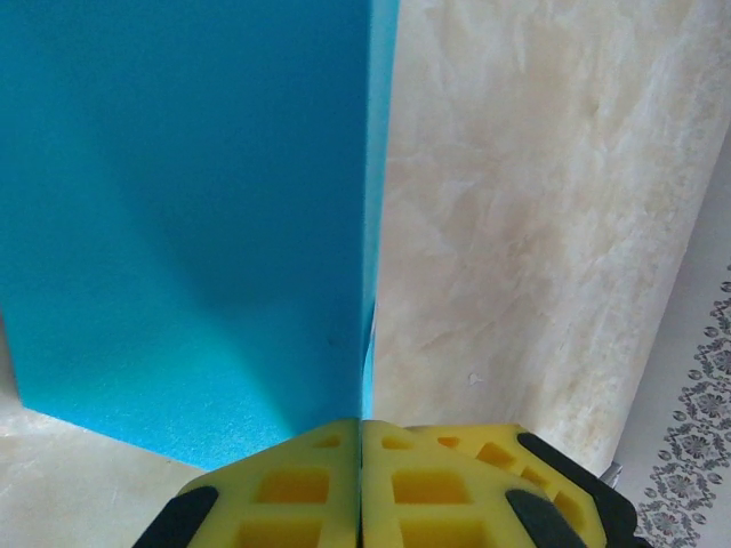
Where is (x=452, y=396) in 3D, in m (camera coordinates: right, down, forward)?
(0.046, 0.057, 0.216)

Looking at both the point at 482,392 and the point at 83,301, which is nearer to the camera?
the point at 83,301

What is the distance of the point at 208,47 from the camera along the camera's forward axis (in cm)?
8.5

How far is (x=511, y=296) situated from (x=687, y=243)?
42.5 cm

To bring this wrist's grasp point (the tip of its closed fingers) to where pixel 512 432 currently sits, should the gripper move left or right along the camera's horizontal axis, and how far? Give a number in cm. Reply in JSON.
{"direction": "right", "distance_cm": 4.9}

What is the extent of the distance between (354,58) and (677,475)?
71.0cm

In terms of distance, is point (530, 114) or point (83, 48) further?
point (530, 114)

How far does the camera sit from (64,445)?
0.316 feet

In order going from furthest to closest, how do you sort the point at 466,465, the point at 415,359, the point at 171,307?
1. the point at 415,359
2. the point at 171,307
3. the point at 466,465

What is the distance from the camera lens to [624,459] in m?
0.629

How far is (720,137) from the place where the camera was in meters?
0.480

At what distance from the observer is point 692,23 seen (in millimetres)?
307

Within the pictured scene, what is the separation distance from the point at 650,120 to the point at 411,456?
32.8 cm

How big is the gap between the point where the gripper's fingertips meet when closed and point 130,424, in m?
0.053

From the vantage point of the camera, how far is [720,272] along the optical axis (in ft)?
1.801

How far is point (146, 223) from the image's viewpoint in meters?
0.090

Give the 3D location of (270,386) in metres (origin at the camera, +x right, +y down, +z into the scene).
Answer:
(-0.024, 0.029, 0.120)

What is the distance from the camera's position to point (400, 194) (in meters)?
0.148

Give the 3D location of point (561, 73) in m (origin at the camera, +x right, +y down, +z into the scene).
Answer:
(0.091, -0.092, 0.200)

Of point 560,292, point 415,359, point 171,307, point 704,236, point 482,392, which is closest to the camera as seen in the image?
point 171,307

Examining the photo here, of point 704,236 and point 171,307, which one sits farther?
point 704,236

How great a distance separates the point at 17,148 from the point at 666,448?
29.19 inches

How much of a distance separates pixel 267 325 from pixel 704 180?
0.562 metres

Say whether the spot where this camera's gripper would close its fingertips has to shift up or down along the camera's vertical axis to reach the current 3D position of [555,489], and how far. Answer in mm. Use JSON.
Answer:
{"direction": "down", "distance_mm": 29}

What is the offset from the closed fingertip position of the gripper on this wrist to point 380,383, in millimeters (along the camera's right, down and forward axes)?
(8, 6, 78)

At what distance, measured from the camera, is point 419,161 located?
15.0cm

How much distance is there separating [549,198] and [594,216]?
0.071 meters
